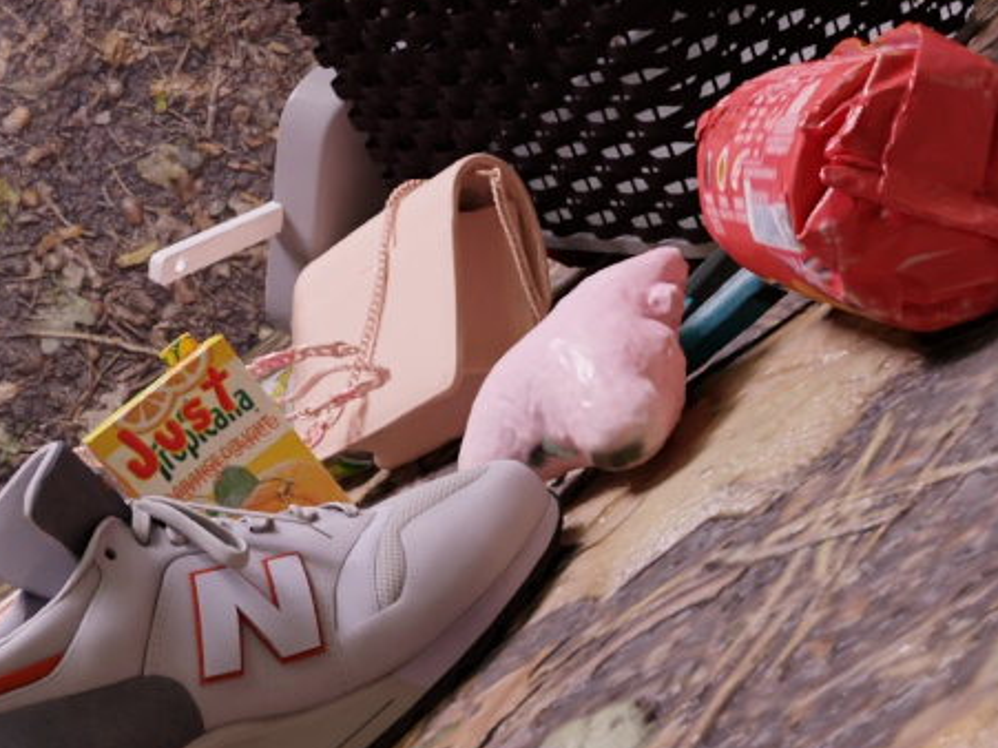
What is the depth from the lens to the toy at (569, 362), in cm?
67.6
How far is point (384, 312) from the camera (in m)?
0.858
